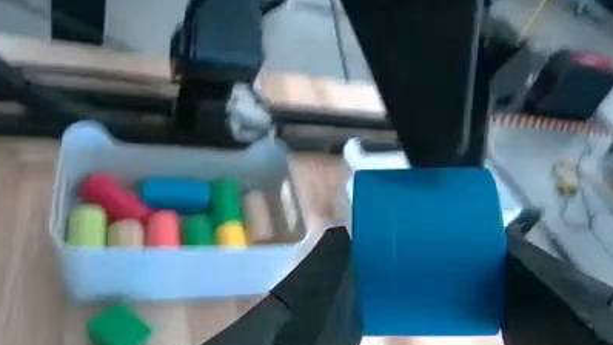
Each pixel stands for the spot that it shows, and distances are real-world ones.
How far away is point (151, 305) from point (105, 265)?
6.8 cm

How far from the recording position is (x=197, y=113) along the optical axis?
1.844 feet

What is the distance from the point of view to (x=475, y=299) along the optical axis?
9.2 cm

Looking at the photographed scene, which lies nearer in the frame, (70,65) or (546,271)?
(546,271)

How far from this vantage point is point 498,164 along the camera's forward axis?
7.950 ft

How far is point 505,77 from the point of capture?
0.571 feet

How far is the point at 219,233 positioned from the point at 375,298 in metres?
0.394

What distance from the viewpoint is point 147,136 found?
0.543 m

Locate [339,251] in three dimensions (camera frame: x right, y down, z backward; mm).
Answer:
(7, 15, -95)

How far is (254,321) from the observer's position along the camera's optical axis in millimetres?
69

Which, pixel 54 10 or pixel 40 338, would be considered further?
pixel 54 10

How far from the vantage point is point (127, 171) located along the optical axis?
1.613 ft

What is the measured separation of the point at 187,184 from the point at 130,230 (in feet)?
0.242

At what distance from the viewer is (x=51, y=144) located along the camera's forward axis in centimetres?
53.8

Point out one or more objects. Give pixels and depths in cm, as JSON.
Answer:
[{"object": "blue block", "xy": [428, 250], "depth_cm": 9.3}]

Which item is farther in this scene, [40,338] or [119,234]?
[119,234]

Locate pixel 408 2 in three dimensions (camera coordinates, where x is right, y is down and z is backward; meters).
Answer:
(0.023, -0.038, -0.109)

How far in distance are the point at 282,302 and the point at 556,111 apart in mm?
3458
